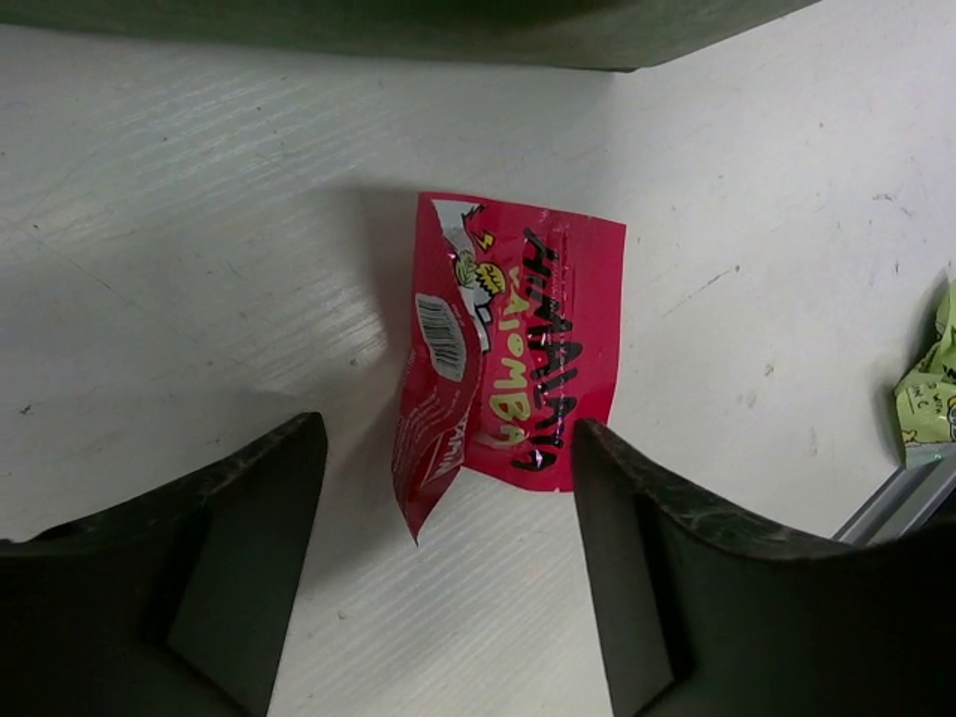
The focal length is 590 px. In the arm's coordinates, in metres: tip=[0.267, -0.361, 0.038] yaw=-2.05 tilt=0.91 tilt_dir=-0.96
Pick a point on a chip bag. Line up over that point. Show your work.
Chip bag: pixel (516, 284)
Going straight down, the gripper lands at: (445, 430)
Error right in the image: about 0.032 m
Error up in the image: about 0.037 m
Image right, in the arm's axes = (cos(yaw), sin(yaw)) = (cos(-2.05), sin(-2.05)) = (-0.461, -0.887)
Image up, in the arm's axes = (-sin(yaw), cos(yaw)) = (0.887, -0.461)
Move = error right * image right + error up * image up = 0.032 * (-0.461, -0.887) + 0.037 * (0.887, -0.461) = (0.018, -0.045) m
Target = tip + move = (0.267, -0.361) + (0.018, -0.045) = (0.285, -0.406) m
Distance to move = sqrt(0.018^2 + (-0.045)^2) = 0.048 m
Lined up already (within 0.02 m)? 0.048 >= 0.02, so no
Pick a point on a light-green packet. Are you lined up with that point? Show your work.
Light-green packet: pixel (928, 389)
Going straight down, the gripper lands at: (445, 430)
Error right in the image: about 0.254 m
Error up in the image: about -0.009 m (as if seen from straight overhead; perspective puts the point's pixel above the landing spot)
Image right, in the arm's axes = (cos(yaw), sin(yaw)) = (cos(-2.05), sin(-2.05)) = (-0.461, -0.887)
Image up, in the arm's axes = (-sin(yaw), cos(yaw)) = (0.887, -0.461)
Move = error right * image right + error up * image up = 0.254 * (-0.461, -0.887) + (-0.009) * (0.887, -0.461) = (-0.125, -0.221) m
Target = tip + move = (0.267, -0.361) + (-0.125, -0.221) = (0.142, -0.582) m
Distance to move = sqrt((-0.125)^2 + (-0.221)^2) = 0.254 m
Lined up (within 0.02 m)? 0.254 >= 0.02, so no
